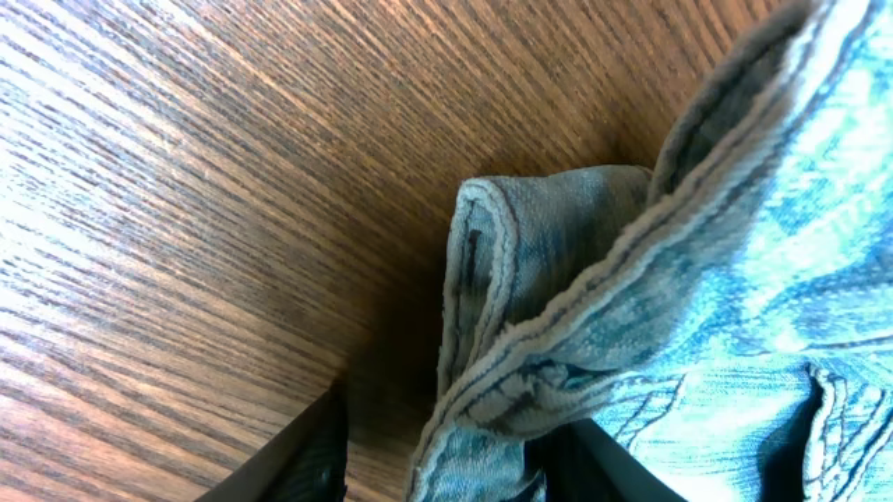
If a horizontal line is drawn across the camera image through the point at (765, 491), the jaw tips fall above it.
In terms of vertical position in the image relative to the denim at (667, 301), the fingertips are further down.
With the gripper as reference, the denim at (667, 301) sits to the right.
